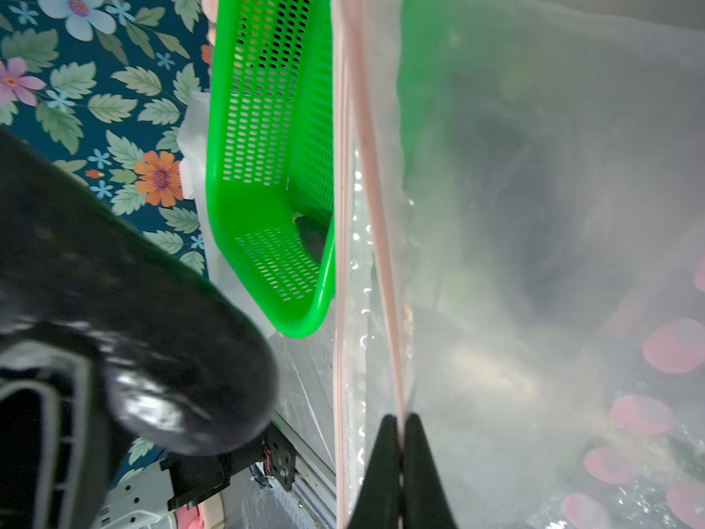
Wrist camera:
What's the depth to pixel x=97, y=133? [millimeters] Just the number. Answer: 636
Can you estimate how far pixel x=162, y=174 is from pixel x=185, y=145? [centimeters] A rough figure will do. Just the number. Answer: 21
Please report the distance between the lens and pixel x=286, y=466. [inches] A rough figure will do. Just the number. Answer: 20
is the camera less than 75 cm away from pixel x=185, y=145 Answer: Yes
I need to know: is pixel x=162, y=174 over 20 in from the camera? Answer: Yes
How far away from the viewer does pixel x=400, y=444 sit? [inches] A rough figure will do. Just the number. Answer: 3
